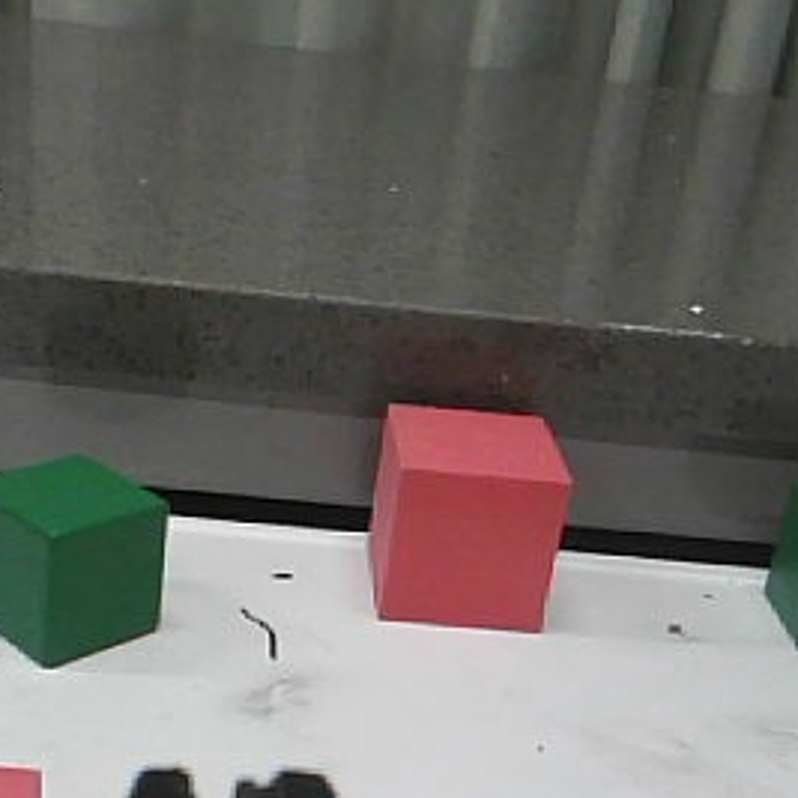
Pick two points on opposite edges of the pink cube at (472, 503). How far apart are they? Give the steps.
Actual span ≈ 7.8 cm
Edges: (460, 622), (481, 414)
Apparent span = √((481 − 460)² + (622 − 414)²) = 209 px
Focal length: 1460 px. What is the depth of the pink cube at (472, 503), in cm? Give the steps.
Distance from the camera = focal length × actual span / apparent span = 1460 × 7.8 / 209 = 54.5 cm
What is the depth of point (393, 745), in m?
0.45
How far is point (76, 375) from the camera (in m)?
0.56
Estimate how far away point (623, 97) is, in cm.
103.8
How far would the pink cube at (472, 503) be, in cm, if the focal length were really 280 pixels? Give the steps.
Distance from the camera = focal length × actual span / apparent span = 280 × 7.8 / 209 = 10.4 cm
